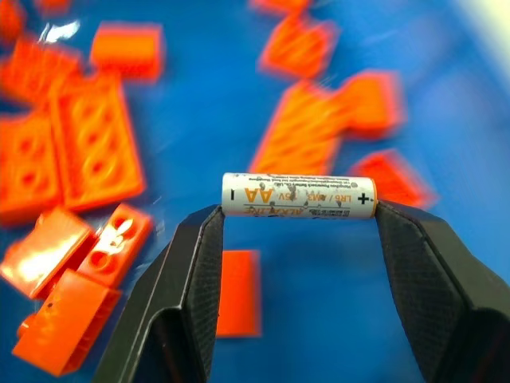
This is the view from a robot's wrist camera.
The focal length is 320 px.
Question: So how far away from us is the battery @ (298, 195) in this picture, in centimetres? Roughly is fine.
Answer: 10

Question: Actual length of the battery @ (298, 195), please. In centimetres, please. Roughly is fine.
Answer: 5

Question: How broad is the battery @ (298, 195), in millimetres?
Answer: 13

